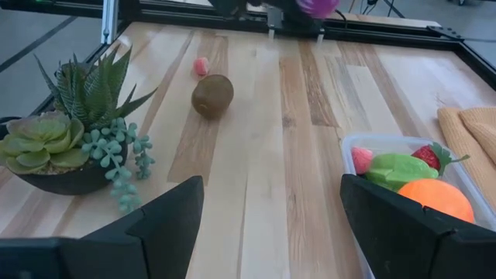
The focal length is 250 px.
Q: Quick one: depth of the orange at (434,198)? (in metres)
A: 0.196
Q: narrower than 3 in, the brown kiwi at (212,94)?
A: Yes.
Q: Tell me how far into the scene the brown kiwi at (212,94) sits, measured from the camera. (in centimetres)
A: 32.8
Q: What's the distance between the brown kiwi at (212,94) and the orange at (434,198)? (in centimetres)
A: 25.7
